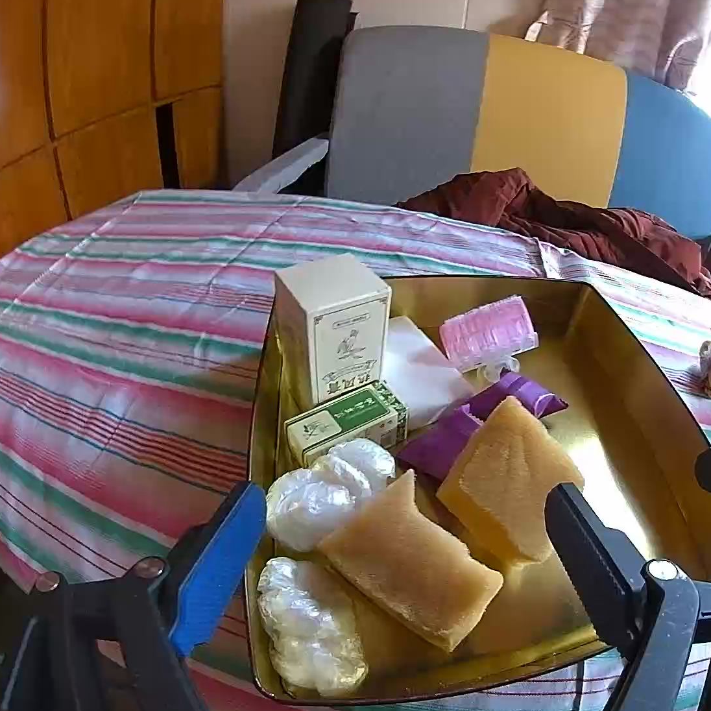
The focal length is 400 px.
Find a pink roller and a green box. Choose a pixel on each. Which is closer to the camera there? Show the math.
Pink roller: at (487, 335), depth ~ 27.1 cm
Green box: at (348, 423), depth ~ 22.8 cm
Comparison: 22.8 < 27.1
Answer: green box
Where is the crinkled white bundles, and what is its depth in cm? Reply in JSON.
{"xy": [329, 497], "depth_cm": 18.2}
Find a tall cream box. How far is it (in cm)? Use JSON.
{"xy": [336, 325], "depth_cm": 21.0}
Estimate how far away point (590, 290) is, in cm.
33.0
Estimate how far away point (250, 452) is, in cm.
18.3
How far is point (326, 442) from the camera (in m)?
0.217
